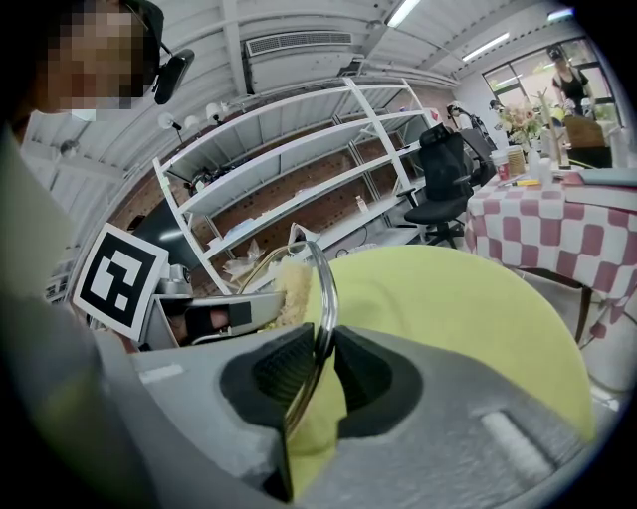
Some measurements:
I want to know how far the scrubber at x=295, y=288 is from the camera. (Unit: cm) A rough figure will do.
16
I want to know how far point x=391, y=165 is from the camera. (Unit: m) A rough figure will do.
2.06
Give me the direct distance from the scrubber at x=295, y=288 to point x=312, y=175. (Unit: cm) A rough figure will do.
189
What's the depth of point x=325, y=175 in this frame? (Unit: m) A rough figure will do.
1.84
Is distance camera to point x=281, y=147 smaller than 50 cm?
No.
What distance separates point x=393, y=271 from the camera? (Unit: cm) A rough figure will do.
25
